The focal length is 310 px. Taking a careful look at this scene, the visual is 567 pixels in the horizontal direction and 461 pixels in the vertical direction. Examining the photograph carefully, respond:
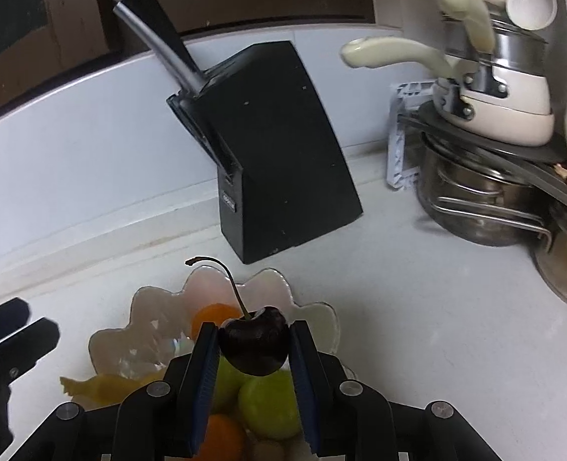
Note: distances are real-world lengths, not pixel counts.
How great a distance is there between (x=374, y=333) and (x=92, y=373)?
277 millimetres

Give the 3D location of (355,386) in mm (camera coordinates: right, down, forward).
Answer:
(21, 44, 78)

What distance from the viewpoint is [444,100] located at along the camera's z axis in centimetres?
31.5

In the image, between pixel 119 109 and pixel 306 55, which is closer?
pixel 119 109

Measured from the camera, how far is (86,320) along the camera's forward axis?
0.977 feet

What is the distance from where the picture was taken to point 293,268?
1.129ft

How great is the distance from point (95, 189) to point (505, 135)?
0.501 meters

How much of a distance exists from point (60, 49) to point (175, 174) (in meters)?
0.234

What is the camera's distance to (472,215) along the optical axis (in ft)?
0.925

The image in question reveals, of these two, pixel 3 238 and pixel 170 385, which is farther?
pixel 3 238

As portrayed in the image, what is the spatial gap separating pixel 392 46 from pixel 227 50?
19.5 cm

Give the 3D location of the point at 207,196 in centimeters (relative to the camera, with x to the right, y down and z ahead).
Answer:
(-10.1, -4.6, 40.6)

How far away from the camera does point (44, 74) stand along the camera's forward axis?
0.261 meters

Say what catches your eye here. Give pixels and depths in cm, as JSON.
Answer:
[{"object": "dark red cherry", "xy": [255, 348], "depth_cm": 10.6}, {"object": "small pale brown round fruit", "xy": [267, 454], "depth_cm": 15.2}, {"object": "scalloped pearly white fruit bowl", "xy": [159, 311], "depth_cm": 24.3}, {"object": "yellow banana", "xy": [104, 387], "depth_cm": 15.0}]

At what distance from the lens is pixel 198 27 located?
0.343 meters

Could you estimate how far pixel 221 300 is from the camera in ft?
0.839

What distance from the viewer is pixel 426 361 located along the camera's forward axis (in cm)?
23.0

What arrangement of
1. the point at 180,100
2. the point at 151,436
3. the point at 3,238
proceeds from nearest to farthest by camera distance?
the point at 151,436
the point at 180,100
the point at 3,238
